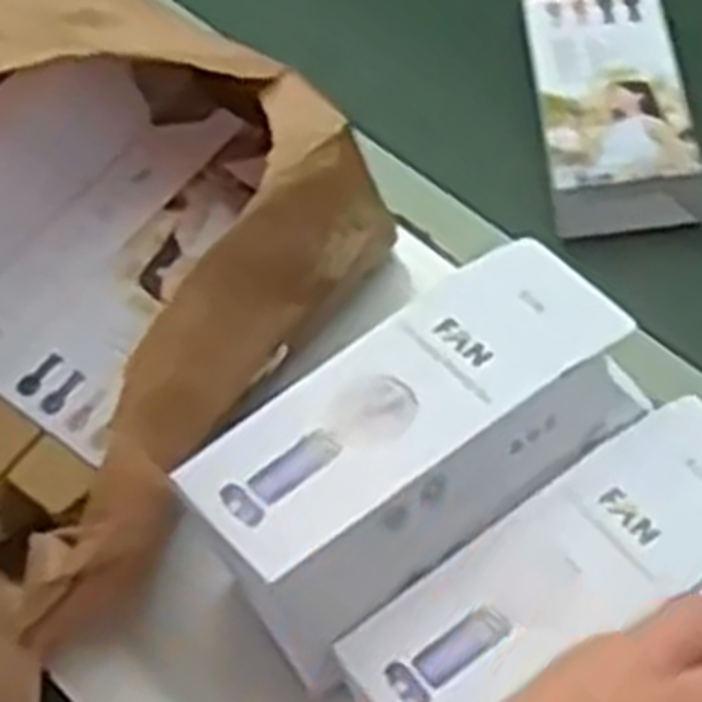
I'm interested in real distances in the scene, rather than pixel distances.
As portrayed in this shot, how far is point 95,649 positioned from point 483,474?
23.7cm

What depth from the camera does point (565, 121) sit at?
2.879 ft

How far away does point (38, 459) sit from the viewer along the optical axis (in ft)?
2.551

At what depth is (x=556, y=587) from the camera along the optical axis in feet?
2.301

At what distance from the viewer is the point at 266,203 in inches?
29.48

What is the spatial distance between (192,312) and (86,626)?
18.2cm

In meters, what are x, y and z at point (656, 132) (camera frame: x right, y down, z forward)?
(0.196, -0.141, 0.859)

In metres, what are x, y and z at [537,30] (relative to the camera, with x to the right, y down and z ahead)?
(0.128, -0.220, 0.922)

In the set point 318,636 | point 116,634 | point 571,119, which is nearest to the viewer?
point 318,636

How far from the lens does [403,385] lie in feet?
2.359

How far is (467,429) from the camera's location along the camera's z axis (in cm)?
70.0

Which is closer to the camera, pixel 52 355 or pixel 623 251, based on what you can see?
pixel 52 355

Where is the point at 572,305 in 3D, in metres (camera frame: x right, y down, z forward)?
(0.123, -0.025, 0.752)

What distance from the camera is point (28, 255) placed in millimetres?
824

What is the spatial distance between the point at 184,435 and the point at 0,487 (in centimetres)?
10.6

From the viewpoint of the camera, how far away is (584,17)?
924 millimetres

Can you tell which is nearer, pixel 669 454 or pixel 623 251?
pixel 669 454

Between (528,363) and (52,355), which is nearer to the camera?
(528,363)

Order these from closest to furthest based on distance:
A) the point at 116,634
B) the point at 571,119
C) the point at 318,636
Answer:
the point at 318,636 → the point at 116,634 → the point at 571,119

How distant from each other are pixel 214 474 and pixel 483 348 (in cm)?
15.5

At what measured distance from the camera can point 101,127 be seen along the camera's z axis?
830 mm

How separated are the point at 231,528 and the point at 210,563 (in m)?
0.106

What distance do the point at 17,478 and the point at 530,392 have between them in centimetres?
28.5
